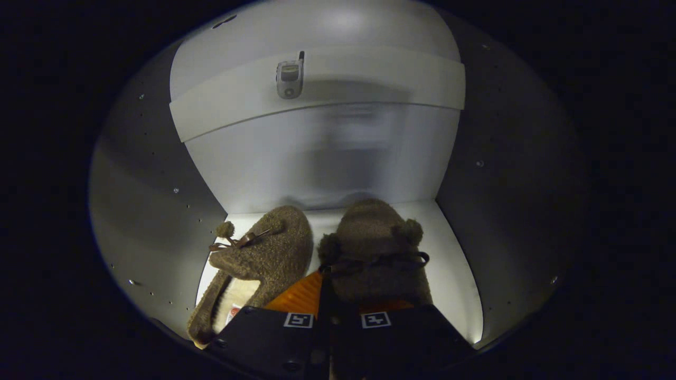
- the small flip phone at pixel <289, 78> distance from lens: 117 millimeters
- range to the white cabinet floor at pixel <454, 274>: 155 millimeters
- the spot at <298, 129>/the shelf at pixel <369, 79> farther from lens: The spot at <298, 129>
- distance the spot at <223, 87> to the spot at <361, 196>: 235 millimeters
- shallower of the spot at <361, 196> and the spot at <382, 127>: The spot at <382, 127>
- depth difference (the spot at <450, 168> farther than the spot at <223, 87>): 77 millimeters
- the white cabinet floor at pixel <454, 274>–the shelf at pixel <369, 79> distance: 256 millimeters
